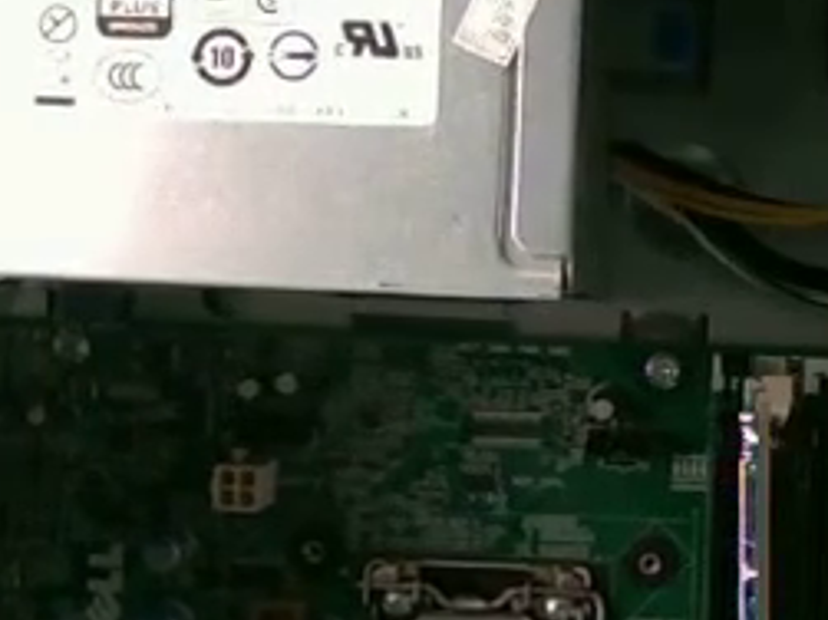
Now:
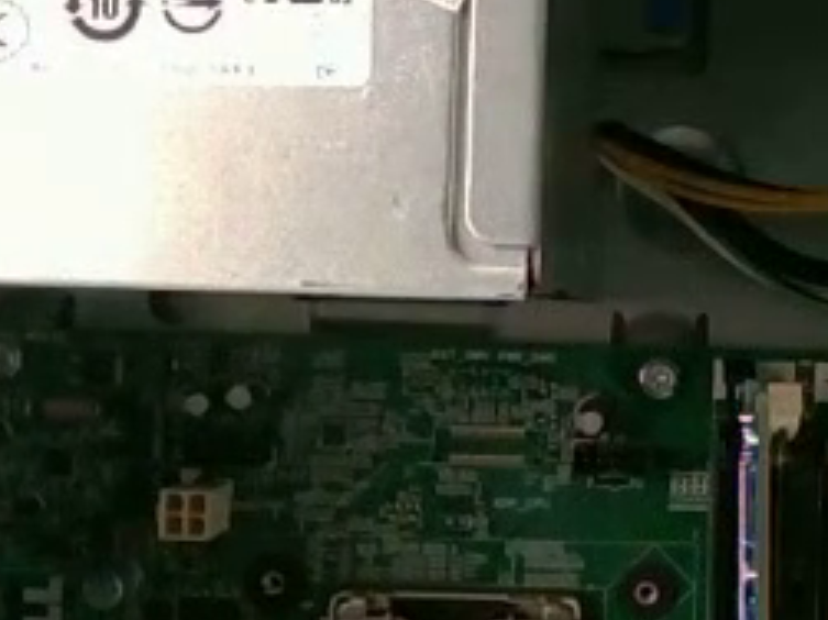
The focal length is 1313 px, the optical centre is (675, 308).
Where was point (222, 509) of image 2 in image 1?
[269, 484]
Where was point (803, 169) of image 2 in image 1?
[795, 184]
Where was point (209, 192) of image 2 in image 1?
[305, 210]
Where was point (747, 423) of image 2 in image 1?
[744, 415]
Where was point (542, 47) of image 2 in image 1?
[576, 95]
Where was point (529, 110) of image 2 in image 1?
[565, 146]
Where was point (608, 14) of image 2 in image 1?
[621, 42]
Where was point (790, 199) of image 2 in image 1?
[782, 211]
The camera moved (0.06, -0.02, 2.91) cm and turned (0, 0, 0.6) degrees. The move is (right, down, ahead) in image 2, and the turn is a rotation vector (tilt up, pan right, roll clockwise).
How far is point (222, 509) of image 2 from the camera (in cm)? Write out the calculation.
Same point in image 1: (269, 484)
Lens distortion: small
With the camera's turn undone = (269, 484) rotated by (0, 0, -0.6) degrees = (271, 488)
Shift in x = 271 - 222 = 49 px
Pixels from centre = 271 - 675 = -404 px
Depth = (focal length * move right - pixels from centre * move ahead) / shift = (1313 * 0.06 - (-404) * 2.91) / 49 = (78.78 - (-1175.64)) / 49 = 1254.42 / 49 = 25.6 cm
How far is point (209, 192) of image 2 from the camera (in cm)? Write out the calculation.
Same point in image 1: (305, 210)
Lens distortion: small
With the camera's turn undone = (305, 210) rotated by (0, 0, -0.6) degrees = (304, 214)
Shift in x = 304 - 209 = 95 px
Pixels from centre = 304 - 675 = -371 px
Depth = (focal length * move right - pixels from centre * move ahead) / shift = (1313 * 0.06 - (-371) * 2.91) / 95 = (78.78 - (-1079.61)) / 95 = 1158.39 / 95 = 12.2 cm
